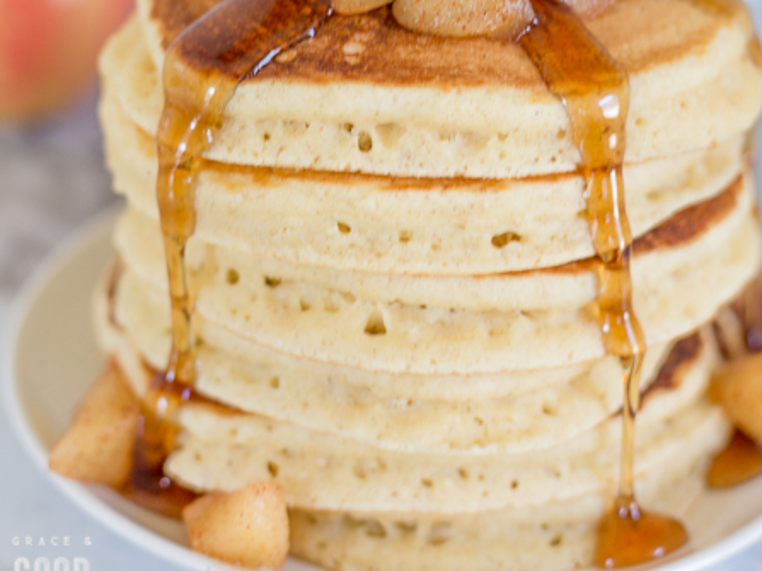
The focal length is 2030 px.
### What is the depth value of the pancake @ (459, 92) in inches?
13.6 in, roughly.

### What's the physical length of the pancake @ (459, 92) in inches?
Maybe 4.4 in.

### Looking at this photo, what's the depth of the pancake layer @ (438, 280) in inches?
It's 13.8 in away.

